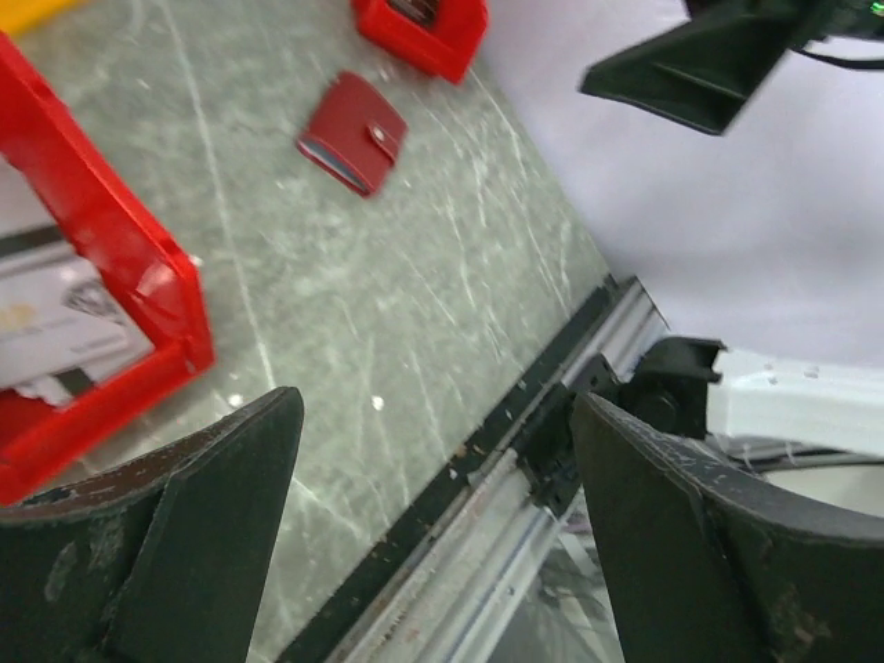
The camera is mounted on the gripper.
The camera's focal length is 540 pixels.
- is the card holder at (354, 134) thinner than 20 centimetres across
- yes
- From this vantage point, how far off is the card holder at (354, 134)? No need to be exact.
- approx. 0.45 metres
